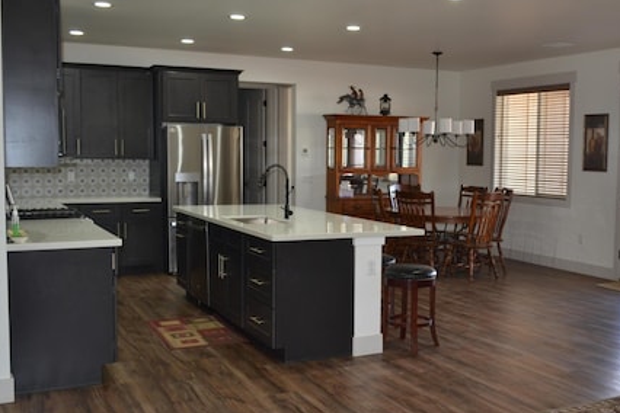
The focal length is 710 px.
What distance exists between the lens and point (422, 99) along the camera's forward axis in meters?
10.2

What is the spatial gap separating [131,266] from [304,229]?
381 cm

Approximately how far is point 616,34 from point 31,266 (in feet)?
18.8

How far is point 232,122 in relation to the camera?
335 inches

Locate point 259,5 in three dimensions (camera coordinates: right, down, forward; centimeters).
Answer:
(-41, -166, 590)

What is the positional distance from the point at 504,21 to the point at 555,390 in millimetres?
3508

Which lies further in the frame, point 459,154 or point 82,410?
point 459,154

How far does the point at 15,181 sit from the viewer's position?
812 centimetres

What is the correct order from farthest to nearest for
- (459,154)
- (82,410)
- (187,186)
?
(459,154) → (187,186) → (82,410)

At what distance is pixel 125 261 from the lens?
811cm

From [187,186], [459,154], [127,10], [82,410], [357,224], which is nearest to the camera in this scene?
[82,410]

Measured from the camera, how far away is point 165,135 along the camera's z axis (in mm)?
8159

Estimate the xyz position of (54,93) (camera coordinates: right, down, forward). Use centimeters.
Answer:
(-153, -68, 441)

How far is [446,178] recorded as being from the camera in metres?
10.5

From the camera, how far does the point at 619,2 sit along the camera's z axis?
5.36 meters

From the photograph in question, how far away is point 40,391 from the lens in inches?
168

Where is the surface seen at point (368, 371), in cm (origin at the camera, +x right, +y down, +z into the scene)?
(38, 107, 459)

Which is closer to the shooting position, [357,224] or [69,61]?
[357,224]

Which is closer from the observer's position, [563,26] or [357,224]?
[357,224]

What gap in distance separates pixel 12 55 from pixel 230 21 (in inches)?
106

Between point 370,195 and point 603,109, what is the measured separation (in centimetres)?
313

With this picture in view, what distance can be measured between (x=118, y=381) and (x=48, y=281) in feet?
2.46

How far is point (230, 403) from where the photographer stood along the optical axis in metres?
4.05
